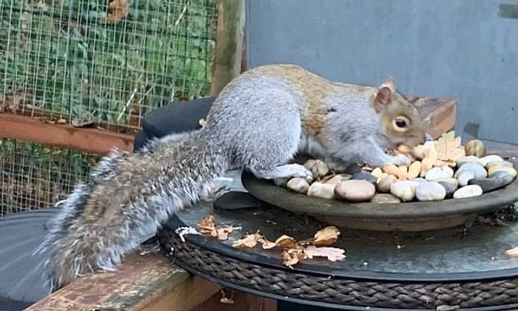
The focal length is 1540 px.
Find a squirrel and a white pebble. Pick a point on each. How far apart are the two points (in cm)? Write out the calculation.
Squirrel: at (223, 146), depth ~ 165.9 cm
White pebble: at (468, 191), depth ~ 154.3 cm
Offset in the image plane ~ 25.1 cm
Depth offset = 165.9 - 154.3 = 11.6 cm
Total distance = sqrt(offset in the image plane**2 + depth offset**2) = sqrt(25.1**2 + 11.6**2) = 27.7 cm
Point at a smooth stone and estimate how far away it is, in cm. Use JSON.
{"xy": [490, 183], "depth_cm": 156.5}
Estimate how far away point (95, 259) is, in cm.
158.0
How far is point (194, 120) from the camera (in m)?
1.929
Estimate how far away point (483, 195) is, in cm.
153.9
